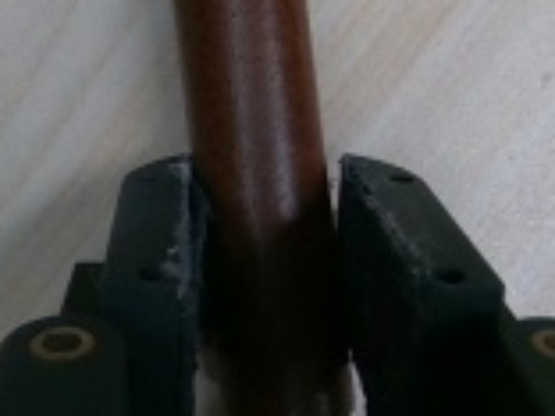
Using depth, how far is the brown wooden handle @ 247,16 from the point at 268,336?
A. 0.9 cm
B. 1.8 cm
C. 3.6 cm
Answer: C.
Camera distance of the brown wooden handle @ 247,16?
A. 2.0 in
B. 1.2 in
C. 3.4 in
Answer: C.
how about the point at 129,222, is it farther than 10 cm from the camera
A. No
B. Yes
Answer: A.
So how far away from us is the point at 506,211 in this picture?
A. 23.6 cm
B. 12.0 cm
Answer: B.
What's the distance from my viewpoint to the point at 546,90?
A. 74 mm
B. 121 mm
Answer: B.
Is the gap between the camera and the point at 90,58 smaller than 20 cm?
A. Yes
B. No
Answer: A.
